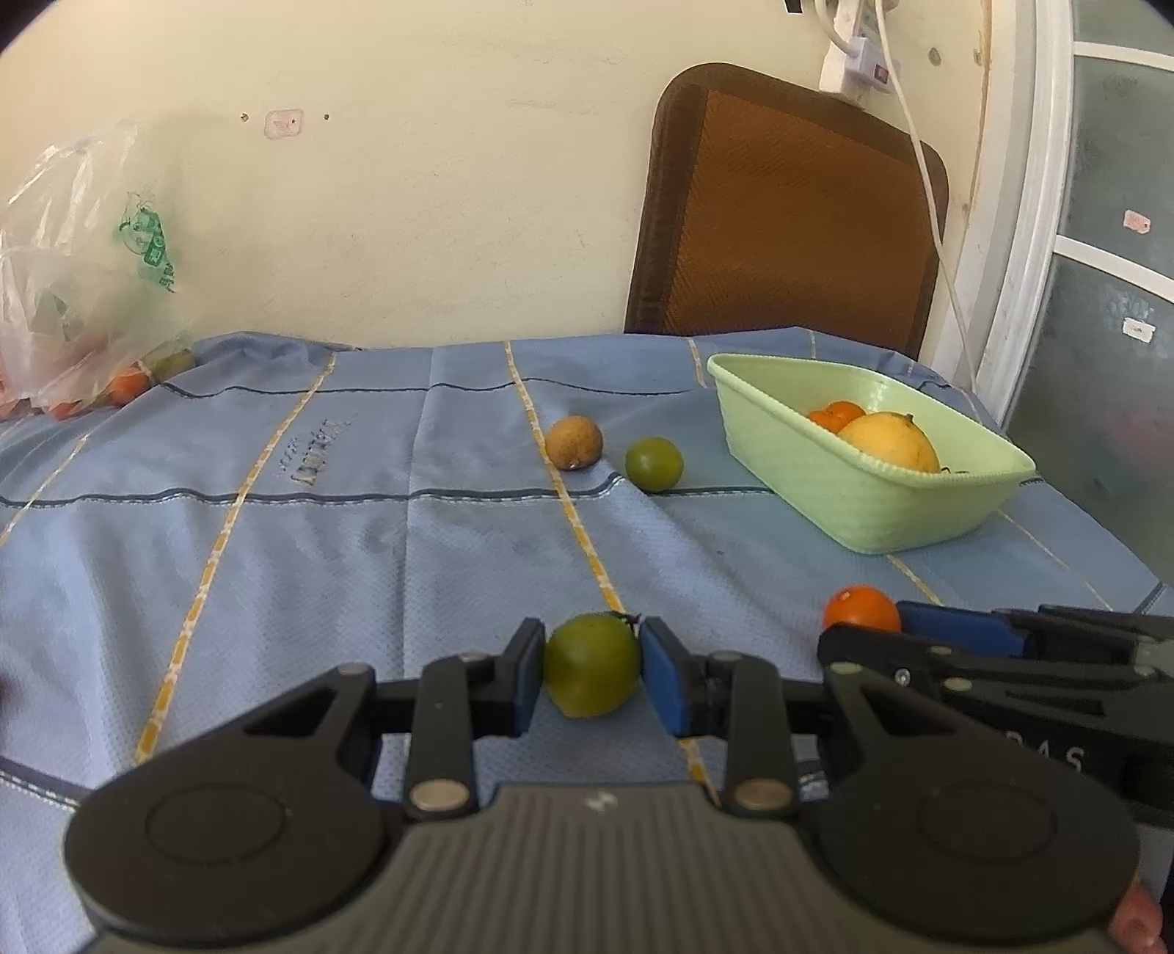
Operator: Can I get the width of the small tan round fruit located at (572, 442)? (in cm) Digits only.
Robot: 2.8
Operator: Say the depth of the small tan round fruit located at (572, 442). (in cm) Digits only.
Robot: 27.0
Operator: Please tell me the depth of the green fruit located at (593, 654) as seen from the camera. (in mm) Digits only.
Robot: 134
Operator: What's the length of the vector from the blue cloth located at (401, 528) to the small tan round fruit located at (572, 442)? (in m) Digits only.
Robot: 0.096
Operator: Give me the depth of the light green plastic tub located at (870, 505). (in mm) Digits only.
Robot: 224
